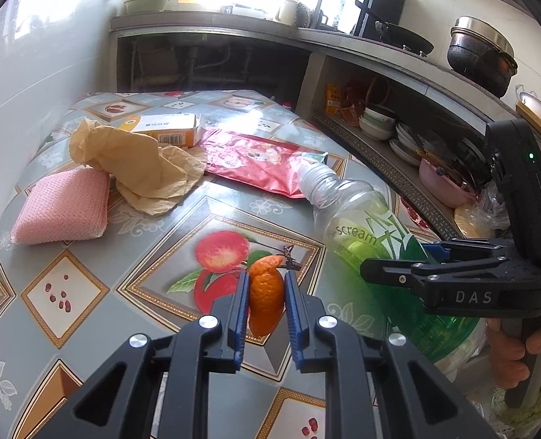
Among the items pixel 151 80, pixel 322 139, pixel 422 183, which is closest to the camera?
pixel 322 139

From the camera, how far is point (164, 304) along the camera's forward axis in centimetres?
13.9

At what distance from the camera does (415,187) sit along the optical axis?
2.160 ft

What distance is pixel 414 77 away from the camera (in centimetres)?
49.3

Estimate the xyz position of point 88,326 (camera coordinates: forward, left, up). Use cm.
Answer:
(10.6, 12.5, -7.3)

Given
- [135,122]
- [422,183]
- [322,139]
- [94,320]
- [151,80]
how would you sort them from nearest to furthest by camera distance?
[94,320]
[135,122]
[322,139]
[422,183]
[151,80]

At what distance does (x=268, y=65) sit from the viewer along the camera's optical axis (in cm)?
122.8

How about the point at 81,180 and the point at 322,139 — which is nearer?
the point at 81,180

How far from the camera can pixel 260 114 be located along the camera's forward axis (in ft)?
1.476

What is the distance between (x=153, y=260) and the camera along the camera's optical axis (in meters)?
0.163

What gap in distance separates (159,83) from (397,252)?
1.583 metres

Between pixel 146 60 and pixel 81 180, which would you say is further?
pixel 146 60

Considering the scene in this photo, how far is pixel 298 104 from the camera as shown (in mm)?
1104

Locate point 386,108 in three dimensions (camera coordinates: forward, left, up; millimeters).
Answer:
(1108, -686, 657)

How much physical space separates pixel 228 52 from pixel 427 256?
1421 mm

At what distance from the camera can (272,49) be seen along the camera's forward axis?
110.8 centimetres

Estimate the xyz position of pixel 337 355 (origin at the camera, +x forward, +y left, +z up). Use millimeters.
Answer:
(58, -21, -41)

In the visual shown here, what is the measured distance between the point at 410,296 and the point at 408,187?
689 millimetres

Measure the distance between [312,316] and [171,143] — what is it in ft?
0.926

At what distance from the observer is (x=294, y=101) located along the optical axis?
1.316 m

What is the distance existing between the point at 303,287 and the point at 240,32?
1177mm

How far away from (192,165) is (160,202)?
62 millimetres
